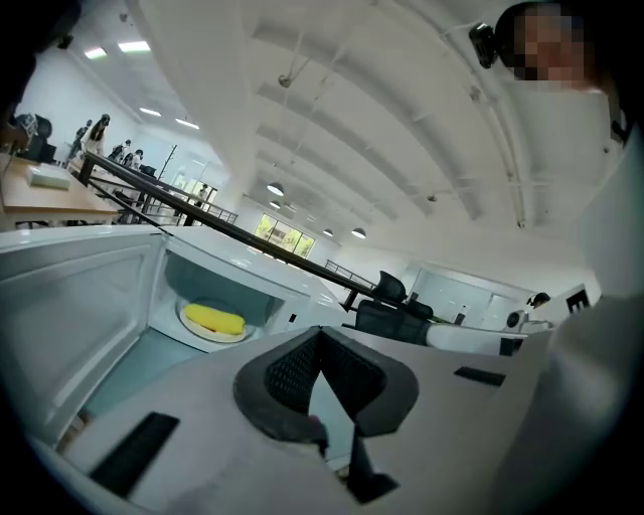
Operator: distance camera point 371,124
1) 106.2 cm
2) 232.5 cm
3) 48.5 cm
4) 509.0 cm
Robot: 2
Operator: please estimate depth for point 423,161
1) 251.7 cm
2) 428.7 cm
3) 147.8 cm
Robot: 1
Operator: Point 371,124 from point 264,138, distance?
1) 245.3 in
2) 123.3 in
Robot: 2
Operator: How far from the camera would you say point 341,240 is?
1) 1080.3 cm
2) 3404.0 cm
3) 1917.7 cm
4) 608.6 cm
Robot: 4
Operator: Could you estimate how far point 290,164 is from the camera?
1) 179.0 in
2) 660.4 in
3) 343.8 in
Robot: 1
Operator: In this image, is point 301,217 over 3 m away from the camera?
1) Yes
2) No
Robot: 1
